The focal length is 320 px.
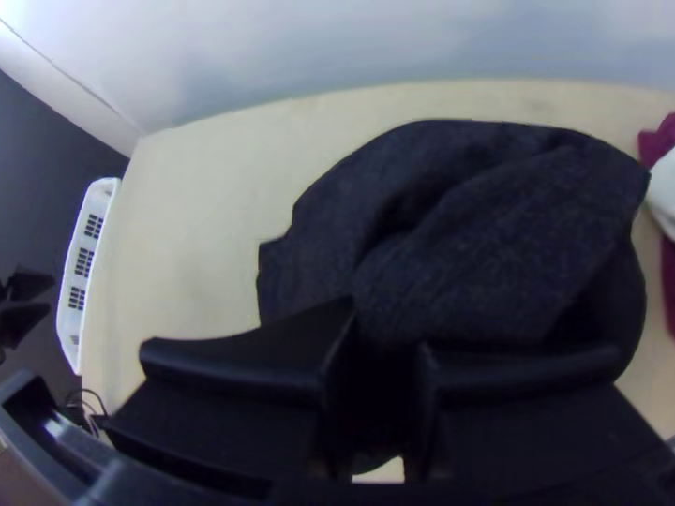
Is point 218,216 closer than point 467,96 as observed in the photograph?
No

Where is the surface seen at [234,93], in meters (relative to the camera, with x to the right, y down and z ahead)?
(-0.250, -0.358, 0.654)

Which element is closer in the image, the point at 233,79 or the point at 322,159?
the point at 322,159

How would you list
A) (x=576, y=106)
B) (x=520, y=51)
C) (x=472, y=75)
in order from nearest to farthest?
(x=576, y=106) → (x=520, y=51) → (x=472, y=75)

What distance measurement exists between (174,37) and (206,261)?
0.469m

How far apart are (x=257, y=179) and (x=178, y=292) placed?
8.24 inches

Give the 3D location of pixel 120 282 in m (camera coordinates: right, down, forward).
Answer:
(-0.455, 0.075, 0.560)

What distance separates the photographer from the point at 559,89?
25.4 cm

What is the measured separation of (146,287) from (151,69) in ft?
1.741

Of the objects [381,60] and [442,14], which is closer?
[442,14]

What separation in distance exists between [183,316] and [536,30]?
0.644 m

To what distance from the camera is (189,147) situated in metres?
0.549

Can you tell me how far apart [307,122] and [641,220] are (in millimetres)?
411

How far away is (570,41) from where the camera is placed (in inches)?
11.21

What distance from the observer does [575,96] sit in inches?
9.55

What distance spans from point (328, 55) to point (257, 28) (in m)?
0.140

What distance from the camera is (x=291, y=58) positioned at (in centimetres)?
50.7

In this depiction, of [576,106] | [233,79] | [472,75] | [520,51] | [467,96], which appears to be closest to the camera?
[576,106]

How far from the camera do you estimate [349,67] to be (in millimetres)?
500

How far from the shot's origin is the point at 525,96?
0.271 metres

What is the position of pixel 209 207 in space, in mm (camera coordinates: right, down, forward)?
(-195, -64, 458)

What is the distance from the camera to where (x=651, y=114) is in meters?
0.191

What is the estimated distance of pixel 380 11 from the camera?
36.2 centimetres
